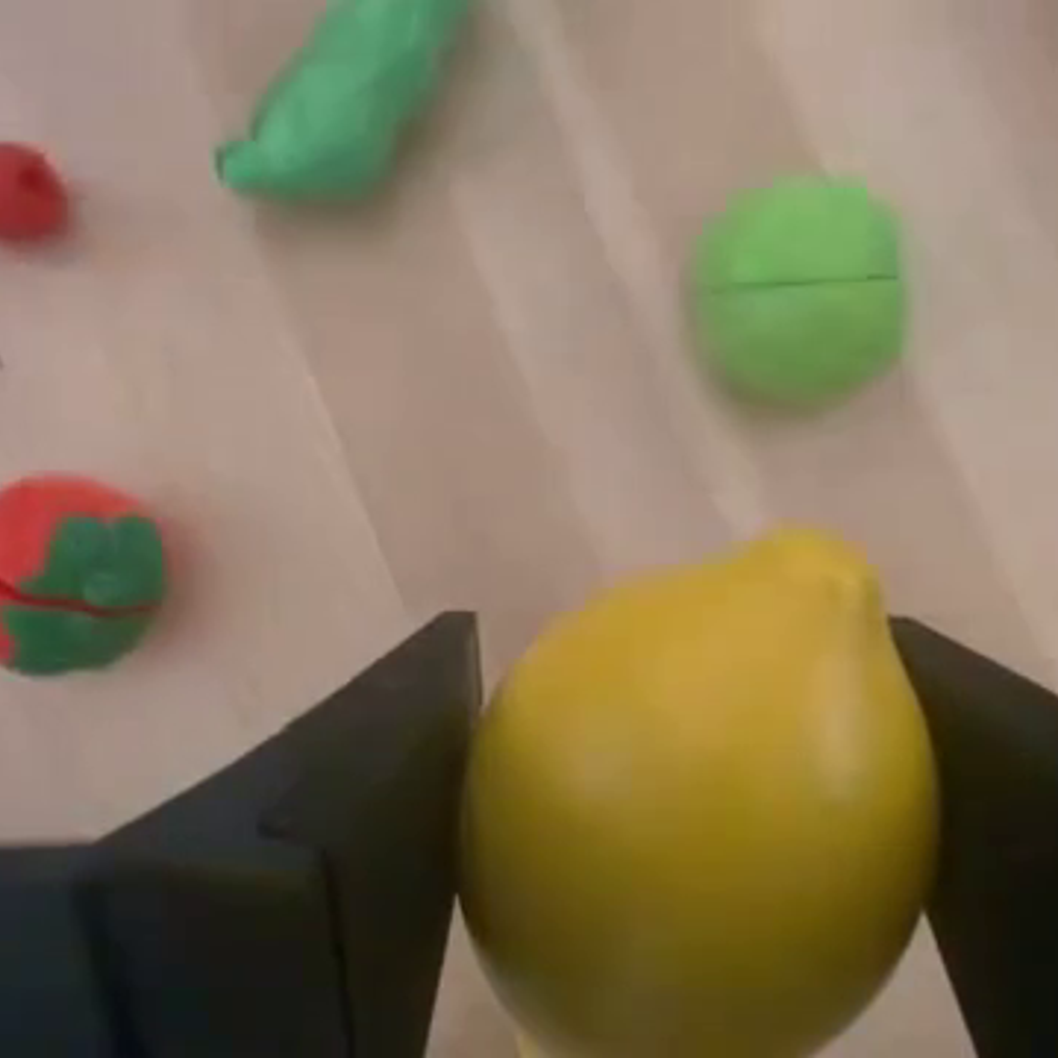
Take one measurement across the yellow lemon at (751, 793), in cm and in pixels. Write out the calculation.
True span ≈ 4.1 cm
Opposite edges: (465, 793), (936, 793)
Span in pixels = 936 - 465 = 471 px
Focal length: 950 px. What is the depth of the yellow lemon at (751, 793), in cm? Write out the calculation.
Depth = focal length × true span / span in pixels = 950 × 4.1 / 471 = 8.3 cm
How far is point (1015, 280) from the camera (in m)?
0.239
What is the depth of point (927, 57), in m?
0.245
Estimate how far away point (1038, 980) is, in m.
0.072
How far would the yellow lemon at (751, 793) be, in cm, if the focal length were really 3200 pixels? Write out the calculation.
Depth = focal length × true span / span in pixels = 3200 × 4.1 / 471 = 27.9 cm
